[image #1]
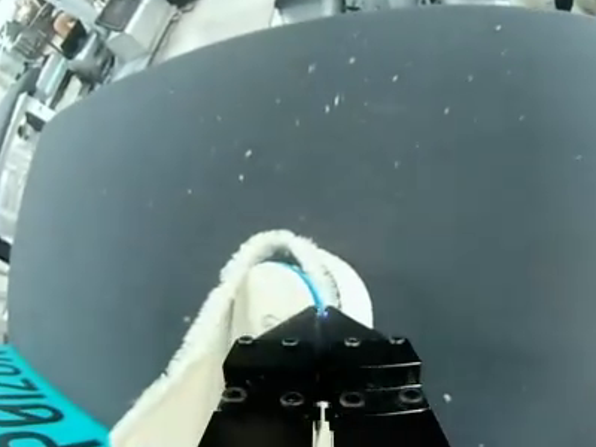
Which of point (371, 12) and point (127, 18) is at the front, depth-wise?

Of point (127, 18) and point (371, 12), the one nearer the lens is point (371, 12).

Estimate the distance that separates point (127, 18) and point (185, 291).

A straight line from point (127, 18) to point (185, 291) would be 1.889 m long.

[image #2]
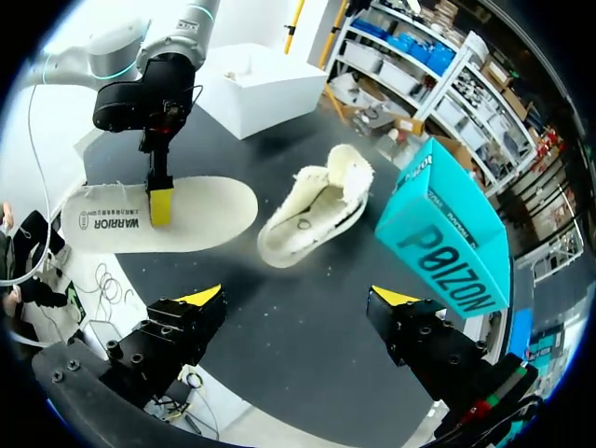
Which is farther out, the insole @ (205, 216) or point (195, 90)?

Between point (195, 90) and the insole @ (205, 216), the one that lies farther from the camera is point (195, 90).

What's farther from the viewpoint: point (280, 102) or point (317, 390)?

From the camera's viewpoint, the farther of point (280, 102) and point (317, 390) is point (280, 102).

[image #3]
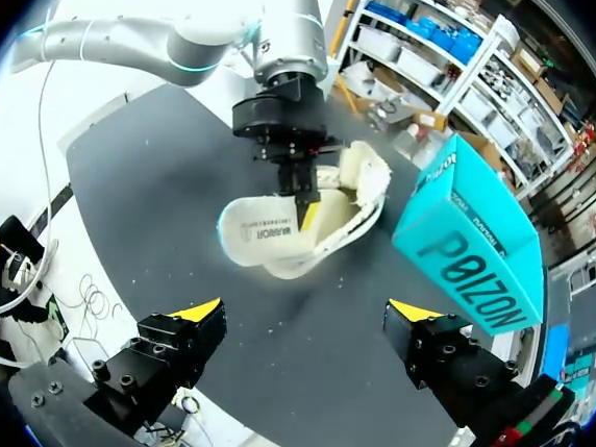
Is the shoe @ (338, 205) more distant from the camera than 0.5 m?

no

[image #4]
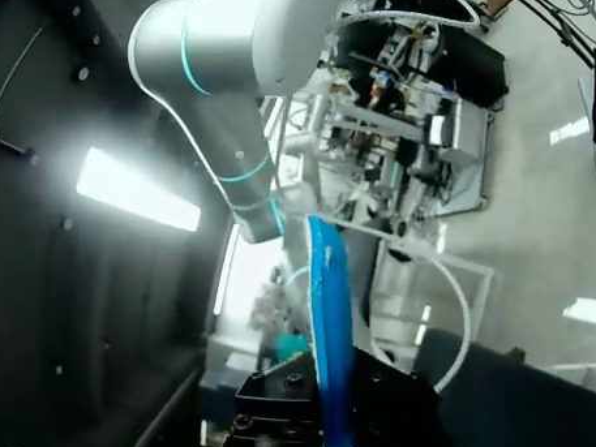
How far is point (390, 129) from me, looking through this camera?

The z-distance from the camera to point (390, 129) is 1.833 m.

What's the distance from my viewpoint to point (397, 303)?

The range from the camera to point (397, 303) is 2.395 m.

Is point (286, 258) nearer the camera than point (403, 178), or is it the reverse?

Looking at point (286, 258) and point (403, 178), the camera sits closer to point (286, 258).

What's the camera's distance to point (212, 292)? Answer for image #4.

Seen from the camera, point (212, 292) lies at a depth of 5.296 m.

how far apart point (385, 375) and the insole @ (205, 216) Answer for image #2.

The estimated distance from the insole @ (205, 216) to point (385, 375) is 0.404 m.

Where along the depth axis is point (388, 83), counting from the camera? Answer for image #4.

The camera's distance to point (388, 83) comes out to 1.877 m.

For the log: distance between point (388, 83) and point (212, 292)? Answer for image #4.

Point (388, 83) and point (212, 292) are 4.848 m apart.

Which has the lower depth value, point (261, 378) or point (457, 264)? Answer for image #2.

Between point (261, 378) and point (457, 264), the one closer to the camera is point (261, 378).

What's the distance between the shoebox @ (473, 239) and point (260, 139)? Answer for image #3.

From the shoebox @ (473, 239) to point (260, 139) it is 0.331 m.

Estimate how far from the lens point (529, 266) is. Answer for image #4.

The range from the camera to point (529, 266) is 0.928 m.

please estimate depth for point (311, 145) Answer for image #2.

The z-distance from the camera to point (311, 145) is 0.476 m.

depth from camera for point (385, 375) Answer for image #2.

The camera's distance to point (385, 375) comes out to 0.261 m.

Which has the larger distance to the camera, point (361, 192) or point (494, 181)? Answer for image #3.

In terms of distance to the camera, between point (361, 192) and point (494, 181) the larger belongs to point (494, 181).

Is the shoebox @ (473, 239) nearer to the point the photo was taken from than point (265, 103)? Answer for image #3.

no

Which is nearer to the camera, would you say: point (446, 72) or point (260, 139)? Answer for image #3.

Point (446, 72) and point (260, 139) differ in depth, and the closer of them is point (260, 139).

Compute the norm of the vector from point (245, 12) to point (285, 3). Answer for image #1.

Measured in 3D, the distance from point (245, 12) to point (285, 3) is 0.759 m.

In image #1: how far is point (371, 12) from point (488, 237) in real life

The straight-line distance between point (488, 237) and point (371, 12) is 0.202 m.

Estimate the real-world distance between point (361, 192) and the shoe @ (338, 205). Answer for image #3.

The actual distance between point (361, 192) and the shoe @ (338, 205) is close to 0.041 m.

